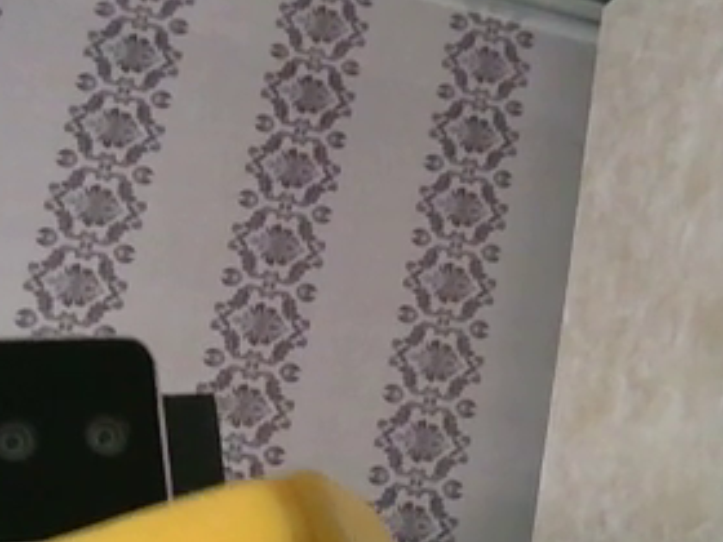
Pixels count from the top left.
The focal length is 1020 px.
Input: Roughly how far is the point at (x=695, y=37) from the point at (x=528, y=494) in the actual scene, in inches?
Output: 13.5 in.
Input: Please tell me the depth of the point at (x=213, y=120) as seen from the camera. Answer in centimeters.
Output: 75.9 cm.
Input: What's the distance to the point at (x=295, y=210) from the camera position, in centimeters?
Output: 75.8 cm.
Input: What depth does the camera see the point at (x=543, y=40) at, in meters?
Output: 0.816 m.
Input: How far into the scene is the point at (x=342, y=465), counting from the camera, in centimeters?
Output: 73.2 cm.
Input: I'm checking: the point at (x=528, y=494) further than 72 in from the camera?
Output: No.
